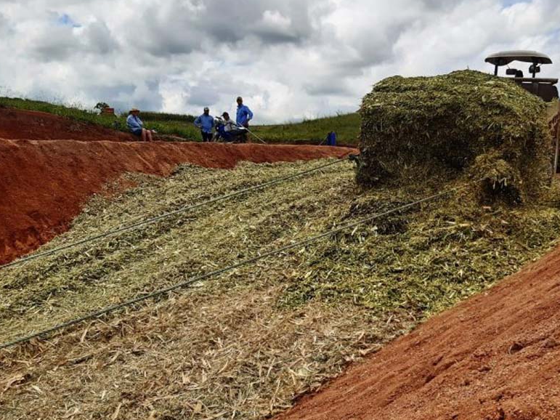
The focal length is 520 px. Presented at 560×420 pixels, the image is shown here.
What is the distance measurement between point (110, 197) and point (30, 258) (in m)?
4.90

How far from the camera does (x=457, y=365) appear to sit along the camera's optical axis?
2.92 meters

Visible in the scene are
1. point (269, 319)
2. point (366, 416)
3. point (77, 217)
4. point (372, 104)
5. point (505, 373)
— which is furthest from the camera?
point (77, 217)

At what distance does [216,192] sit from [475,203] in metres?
5.33

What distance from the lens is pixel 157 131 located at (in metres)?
18.6

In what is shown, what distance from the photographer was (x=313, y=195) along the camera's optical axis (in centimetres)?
806

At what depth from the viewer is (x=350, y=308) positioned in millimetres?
4682

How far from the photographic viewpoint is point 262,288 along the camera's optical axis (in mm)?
5464

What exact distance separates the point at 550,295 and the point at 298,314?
7.21 ft

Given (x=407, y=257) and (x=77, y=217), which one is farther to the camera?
(x=77, y=217)

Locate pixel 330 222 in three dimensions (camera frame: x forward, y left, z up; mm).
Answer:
(6475, -635, -159)

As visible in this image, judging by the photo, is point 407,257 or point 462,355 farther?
point 407,257

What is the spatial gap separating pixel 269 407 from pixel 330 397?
1.56ft

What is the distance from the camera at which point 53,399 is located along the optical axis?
438cm

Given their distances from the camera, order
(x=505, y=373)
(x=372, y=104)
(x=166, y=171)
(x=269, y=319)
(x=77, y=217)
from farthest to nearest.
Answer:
(x=166, y=171)
(x=77, y=217)
(x=372, y=104)
(x=269, y=319)
(x=505, y=373)

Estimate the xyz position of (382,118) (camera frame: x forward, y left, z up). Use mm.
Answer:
(7091, -1405, 1249)

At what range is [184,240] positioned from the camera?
300 inches

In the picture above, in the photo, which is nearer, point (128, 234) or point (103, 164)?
point (128, 234)

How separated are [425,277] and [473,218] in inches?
42.9

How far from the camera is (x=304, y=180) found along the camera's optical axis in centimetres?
970

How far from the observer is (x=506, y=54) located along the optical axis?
31.3 feet

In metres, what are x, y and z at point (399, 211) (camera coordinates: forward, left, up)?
(6.02, -1.40, -0.01)

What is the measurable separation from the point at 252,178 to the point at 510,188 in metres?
5.74
